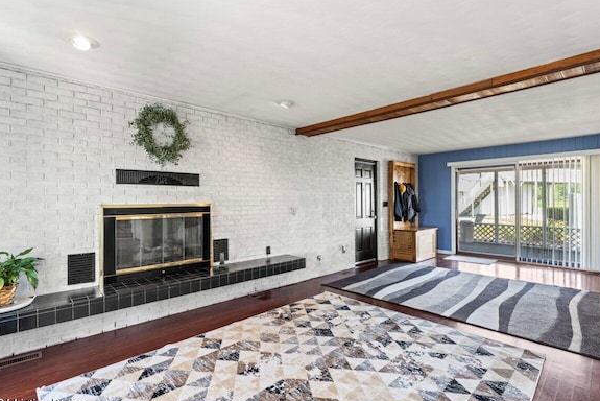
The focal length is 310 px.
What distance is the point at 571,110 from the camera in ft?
13.4

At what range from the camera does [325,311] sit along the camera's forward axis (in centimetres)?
370

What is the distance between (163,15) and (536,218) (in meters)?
7.43

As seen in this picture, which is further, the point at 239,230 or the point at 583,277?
the point at 583,277

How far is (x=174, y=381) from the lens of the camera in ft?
7.60

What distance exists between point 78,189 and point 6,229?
24.9 inches

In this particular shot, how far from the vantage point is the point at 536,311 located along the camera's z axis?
144 inches

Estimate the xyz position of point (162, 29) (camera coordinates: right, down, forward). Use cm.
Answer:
(-95, -118, 219)

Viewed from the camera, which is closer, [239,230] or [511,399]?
[511,399]

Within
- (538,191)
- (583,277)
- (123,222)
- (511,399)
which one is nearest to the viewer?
(511,399)

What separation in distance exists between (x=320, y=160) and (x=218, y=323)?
3247 mm

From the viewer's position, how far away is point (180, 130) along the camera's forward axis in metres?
3.69

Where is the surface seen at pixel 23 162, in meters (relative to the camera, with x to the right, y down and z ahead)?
(-2.49, -0.34, 2.87)

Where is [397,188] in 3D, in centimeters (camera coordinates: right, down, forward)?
(226, -28, 721)

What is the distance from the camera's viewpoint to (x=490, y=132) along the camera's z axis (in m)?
5.36

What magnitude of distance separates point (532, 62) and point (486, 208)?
6.05 meters

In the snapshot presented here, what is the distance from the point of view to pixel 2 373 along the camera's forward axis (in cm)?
251

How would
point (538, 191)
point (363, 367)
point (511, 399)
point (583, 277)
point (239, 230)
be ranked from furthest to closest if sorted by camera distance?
point (538, 191)
point (583, 277)
point (239, 230)
point (363, 367)
point (511, 399)

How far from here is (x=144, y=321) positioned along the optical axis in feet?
11.5

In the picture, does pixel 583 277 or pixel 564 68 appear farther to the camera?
pixel 583 277

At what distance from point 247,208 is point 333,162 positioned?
2.05 meters

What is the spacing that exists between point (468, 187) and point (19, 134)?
8.71 meters

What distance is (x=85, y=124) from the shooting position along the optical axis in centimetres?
320
